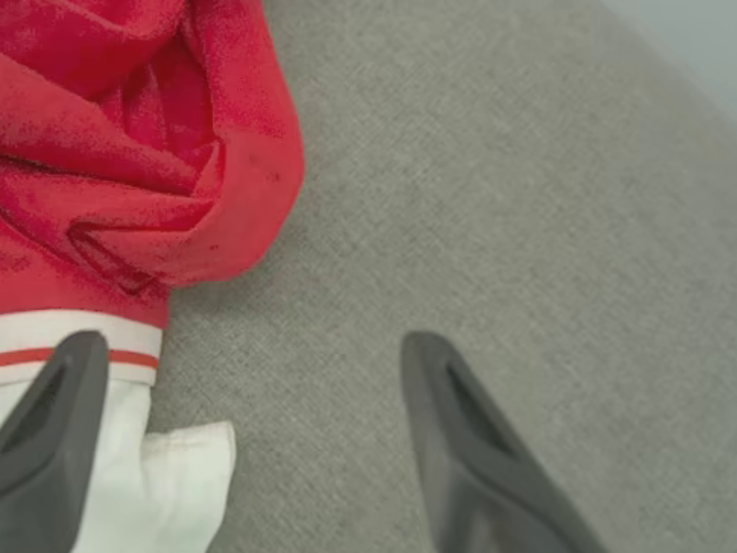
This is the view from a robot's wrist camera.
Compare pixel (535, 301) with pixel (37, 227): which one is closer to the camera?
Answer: pixel (37, 227)
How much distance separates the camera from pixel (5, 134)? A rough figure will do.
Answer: about 19 centimetres
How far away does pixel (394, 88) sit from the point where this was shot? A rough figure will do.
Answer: about 31 centimetres
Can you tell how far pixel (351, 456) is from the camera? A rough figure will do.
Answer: about 24 centimetres
